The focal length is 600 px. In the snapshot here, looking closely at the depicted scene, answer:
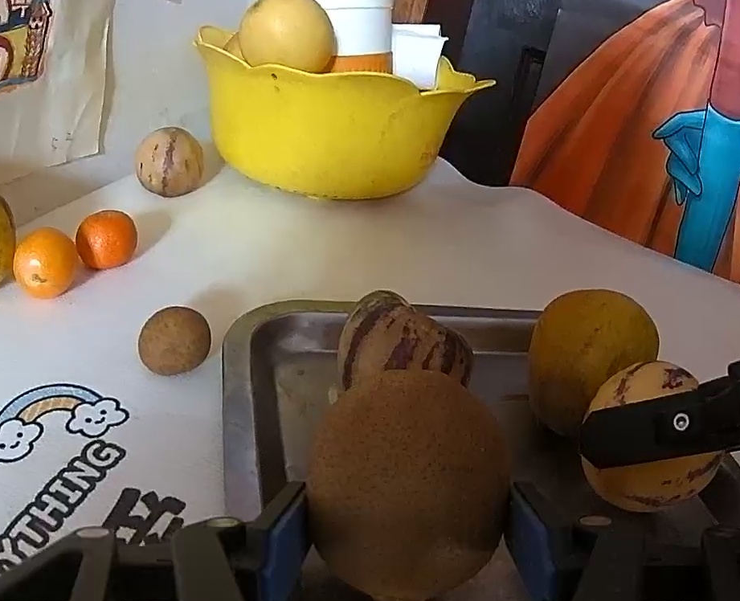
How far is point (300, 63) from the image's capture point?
0.324 metres

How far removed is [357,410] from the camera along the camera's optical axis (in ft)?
0.452

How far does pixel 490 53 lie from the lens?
67.2 cm

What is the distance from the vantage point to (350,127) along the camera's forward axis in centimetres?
35.1

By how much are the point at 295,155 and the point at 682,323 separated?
277 mm

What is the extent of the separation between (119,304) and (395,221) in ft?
0.662

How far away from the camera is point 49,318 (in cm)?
24.2

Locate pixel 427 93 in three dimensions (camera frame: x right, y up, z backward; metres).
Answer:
(0.033, 0.125, -0.343)

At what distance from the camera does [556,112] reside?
685 millimetres

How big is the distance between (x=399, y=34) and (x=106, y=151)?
0.232 m

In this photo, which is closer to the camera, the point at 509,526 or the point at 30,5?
the point at 509,526

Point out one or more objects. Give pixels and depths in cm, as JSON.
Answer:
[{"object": "brown fruit", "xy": [407, 486], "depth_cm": 12.3}]

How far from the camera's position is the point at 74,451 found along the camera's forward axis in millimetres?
182

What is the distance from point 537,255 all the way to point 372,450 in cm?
30.3

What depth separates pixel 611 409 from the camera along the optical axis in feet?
0.529

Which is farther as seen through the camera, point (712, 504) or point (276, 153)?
point (276, 153)

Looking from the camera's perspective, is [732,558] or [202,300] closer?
[732,558]

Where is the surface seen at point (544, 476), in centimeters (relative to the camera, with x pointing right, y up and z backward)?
(6.6, -6.6, -21.2)
